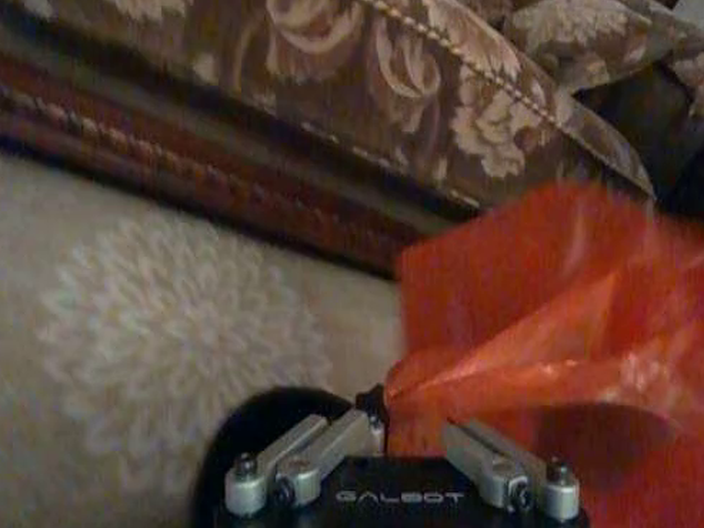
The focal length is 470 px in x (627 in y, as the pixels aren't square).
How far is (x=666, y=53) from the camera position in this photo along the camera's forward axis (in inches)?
45.44

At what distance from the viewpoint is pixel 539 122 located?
0.840 meters

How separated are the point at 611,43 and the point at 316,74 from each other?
895mm

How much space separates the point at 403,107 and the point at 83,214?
1.735 ft

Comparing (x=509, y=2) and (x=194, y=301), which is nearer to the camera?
(x=194, y=301)

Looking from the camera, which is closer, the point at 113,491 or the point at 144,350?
the point at 113,491

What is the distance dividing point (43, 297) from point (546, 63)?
113.9cm

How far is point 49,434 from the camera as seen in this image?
53.7 centimetres

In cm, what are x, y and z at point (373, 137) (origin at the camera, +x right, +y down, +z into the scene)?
(3.4, -14.9, 72.9)

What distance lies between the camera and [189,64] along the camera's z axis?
1.991 ft

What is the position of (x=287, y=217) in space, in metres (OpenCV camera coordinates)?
(-0.118, -0.065, 0.861)

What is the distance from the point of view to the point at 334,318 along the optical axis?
934 millimetres

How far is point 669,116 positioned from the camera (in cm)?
111.5

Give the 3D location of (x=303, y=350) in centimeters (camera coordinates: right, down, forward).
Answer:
(-8.7, 11.6, 83.9)

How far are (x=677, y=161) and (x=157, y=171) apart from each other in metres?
1.160

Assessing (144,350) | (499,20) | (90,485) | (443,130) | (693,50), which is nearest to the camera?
(90,485)

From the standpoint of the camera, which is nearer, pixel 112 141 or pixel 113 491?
pixel 113 491

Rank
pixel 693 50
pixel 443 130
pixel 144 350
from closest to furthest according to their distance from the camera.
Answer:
pixel 144 350
pixel 443 130
pixel 693 50

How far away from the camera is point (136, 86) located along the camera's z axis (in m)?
0.686

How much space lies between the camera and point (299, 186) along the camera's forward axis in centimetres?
84.8

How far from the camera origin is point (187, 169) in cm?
76.5

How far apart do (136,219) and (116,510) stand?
40.3 centimetres

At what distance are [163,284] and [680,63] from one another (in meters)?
1.252
